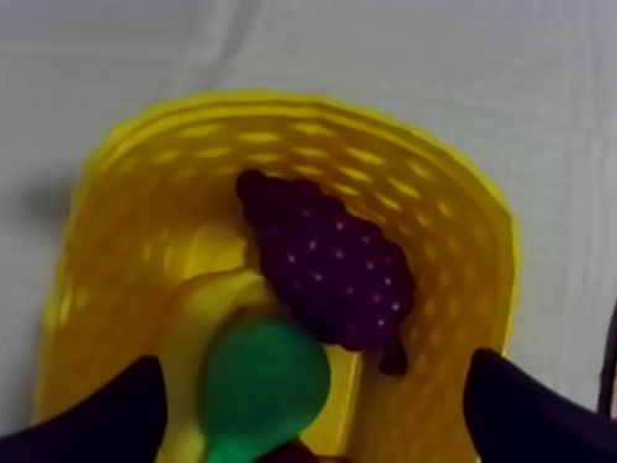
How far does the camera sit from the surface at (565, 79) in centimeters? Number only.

32

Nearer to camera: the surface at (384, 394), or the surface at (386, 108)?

surface at (384, 394)

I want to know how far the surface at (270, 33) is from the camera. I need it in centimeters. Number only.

32

